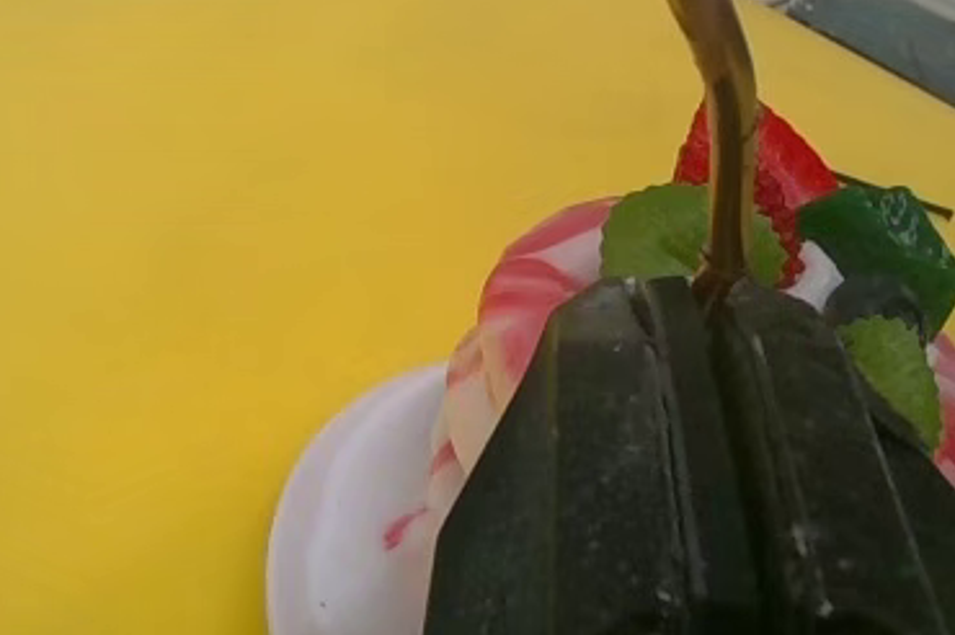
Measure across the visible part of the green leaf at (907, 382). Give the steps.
Real size ~ 1.6 cm
Opposite edges: (865, 318), (940, 432)
Size in the image = sqrt((940 - 865)**2 + (432 - 318)**2) = 136 px
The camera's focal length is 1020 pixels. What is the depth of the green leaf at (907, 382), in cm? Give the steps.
Depth = focal length * real size / size in the image = 1020 * 1.6 / 136 = 12.0 cm
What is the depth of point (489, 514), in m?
0.063
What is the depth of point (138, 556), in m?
0.170
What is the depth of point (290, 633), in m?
0.154
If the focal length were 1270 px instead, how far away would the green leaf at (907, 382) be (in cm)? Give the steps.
Depth = focal length * real size / size in the image = 1270 * 1.6 / 136 = 14.9 cm
